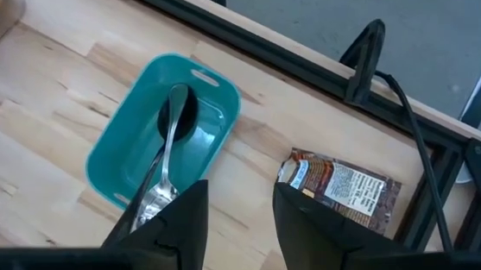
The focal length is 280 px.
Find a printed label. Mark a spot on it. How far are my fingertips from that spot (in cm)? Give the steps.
Where the fingertips would meet: pixel (243, 193), depth ≈ 10.9 cm
Printed label: pixel (355, 188), depth ≈ 30.4 cm
Forward = object depth − fingertip depth = 30.4 − 10.9 = 19.5 cm
Right of the fingertips ≈ 14.1 cm
Down from the fingertips ≈ 2.8 cm
Straight-line distance = √(forward² + right² + down²) = √(19.5² + 14.1² + 2.8²) = 24.2 cm
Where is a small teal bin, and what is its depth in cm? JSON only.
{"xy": [130, 141], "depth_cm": 31.1}
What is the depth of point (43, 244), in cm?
31.2
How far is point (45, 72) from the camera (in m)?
0.348
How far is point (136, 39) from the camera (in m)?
0.350
